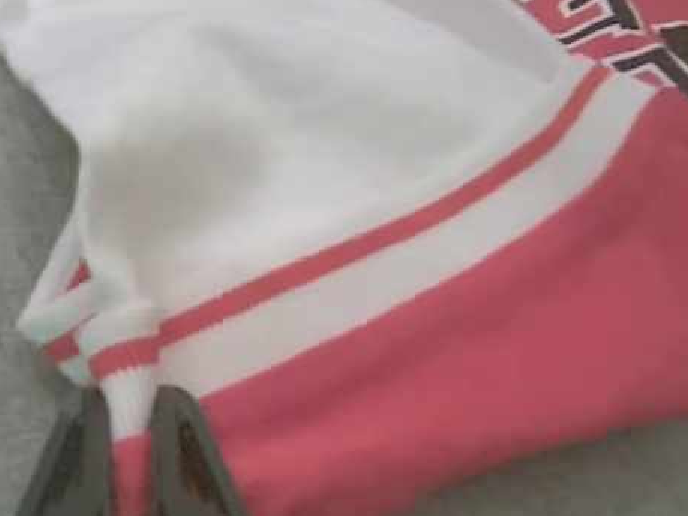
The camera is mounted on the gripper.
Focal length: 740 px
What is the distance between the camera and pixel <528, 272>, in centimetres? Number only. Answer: 13.2
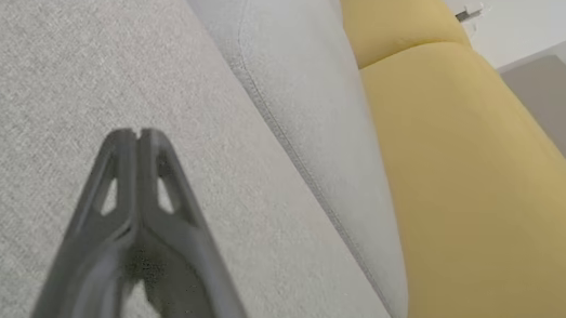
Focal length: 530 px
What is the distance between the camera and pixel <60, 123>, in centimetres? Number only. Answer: 19.4
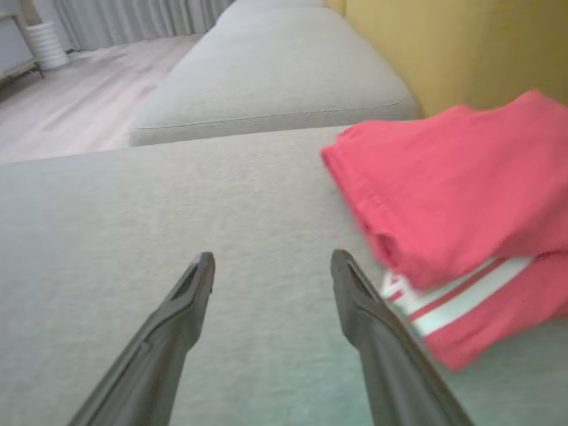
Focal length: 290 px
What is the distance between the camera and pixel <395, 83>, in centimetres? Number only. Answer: 57.4
